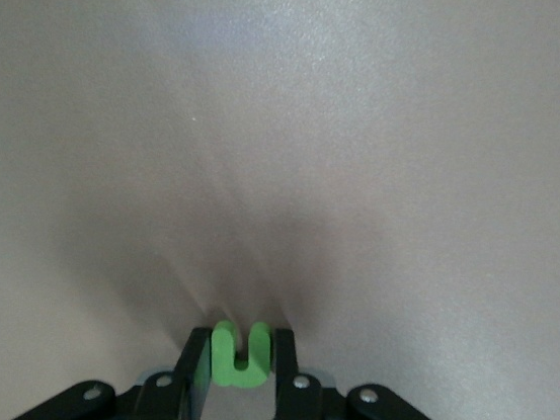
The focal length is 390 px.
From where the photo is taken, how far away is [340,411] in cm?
11.1

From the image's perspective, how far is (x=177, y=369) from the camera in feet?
0.413

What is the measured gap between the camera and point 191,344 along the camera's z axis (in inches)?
5.64

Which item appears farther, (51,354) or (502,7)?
(51,354)

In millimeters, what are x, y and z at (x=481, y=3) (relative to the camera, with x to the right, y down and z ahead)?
(72, -74, 141)

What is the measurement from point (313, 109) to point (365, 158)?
2.7 cm

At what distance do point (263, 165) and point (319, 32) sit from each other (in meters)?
0.053

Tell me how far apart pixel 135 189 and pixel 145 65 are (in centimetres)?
4.8

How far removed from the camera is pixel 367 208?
15.0 cm

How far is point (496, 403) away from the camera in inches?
6.19

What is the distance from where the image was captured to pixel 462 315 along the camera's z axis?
154 millimetres

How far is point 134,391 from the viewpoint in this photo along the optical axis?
120 mm

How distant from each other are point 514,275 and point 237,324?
0.358ft

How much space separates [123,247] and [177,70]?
7.3 cm

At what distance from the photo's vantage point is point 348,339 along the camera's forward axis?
0.513 ft

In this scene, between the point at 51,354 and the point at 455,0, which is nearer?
the point at 455,0

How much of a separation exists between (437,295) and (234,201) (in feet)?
0.285

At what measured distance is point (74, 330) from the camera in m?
0.160

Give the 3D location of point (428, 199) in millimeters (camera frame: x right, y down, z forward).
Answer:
(56, -4, 149)

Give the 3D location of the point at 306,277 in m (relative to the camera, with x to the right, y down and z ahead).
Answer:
(0.010, 0.027, 0.154)
